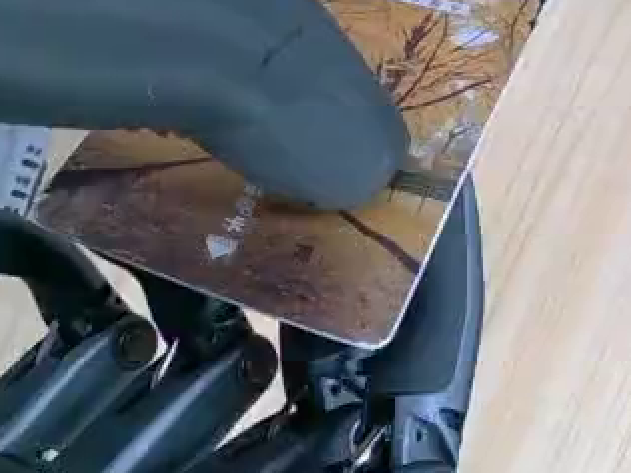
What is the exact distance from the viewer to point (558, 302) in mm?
308

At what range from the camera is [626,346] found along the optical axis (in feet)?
1.063

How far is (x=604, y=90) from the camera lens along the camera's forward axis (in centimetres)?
30.2

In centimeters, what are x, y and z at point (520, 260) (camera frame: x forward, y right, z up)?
(29.8, 7.2, -0.9)

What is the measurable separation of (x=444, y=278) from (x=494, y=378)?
7.10 inches

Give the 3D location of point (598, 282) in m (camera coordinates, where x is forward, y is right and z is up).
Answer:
(0.314, 0.105, -0.017)

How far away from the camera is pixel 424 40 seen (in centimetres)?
14.0

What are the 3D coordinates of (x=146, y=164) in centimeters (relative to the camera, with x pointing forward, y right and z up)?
(13.7, -2.6, 1.1)

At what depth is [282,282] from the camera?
0.121 m

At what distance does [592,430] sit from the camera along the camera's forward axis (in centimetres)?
32.4

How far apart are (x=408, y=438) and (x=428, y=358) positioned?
1.2cm

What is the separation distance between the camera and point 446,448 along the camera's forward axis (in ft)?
0.431

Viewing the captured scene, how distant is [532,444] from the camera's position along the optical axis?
313mm

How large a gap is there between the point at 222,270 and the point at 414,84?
4.2cm

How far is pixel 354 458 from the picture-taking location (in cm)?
12.7
